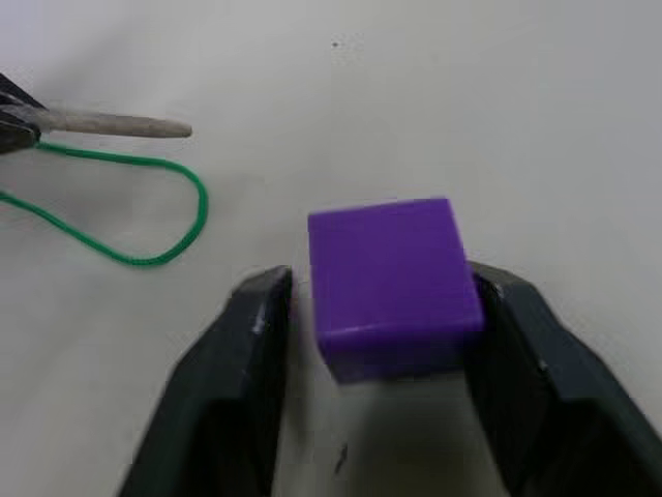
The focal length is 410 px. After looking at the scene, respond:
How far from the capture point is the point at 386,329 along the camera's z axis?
7.1cm

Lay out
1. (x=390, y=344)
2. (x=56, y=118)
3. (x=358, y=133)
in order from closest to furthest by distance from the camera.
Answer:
(x=390, y=344) → (x=56, y=118) → (x=358, y=133)

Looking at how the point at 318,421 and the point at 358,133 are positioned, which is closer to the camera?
the point at 318,421

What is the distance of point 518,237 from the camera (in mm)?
108

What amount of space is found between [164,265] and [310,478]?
6.9 centimetres

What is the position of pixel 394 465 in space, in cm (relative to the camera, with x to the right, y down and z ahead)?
(1.3, 4.4, 8.1)

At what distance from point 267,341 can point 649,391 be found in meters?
0.081

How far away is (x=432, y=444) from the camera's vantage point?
0.082 m

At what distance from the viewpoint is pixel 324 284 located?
0.248ft

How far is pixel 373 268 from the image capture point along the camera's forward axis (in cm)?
7.7

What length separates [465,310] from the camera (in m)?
0.071

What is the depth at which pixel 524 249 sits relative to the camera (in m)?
0.105

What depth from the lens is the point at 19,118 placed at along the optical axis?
92 millimetres

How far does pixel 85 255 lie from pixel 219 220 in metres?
0.042

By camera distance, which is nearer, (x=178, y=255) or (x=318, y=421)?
(x=318, y=421)

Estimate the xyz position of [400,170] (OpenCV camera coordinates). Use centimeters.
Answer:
(2.2, -2.3, 12.7)

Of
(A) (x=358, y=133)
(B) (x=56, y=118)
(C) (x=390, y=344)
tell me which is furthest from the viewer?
(A) (x=358, y=133)

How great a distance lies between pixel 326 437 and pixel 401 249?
43 millimetres

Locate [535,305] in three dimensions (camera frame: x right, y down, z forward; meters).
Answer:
(0.035, 0.010, 0.069)

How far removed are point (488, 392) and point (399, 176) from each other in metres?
0.071

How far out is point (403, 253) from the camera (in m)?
0.078

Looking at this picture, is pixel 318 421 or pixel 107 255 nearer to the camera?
pixel 318 421

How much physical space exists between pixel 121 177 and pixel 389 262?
10.4cm
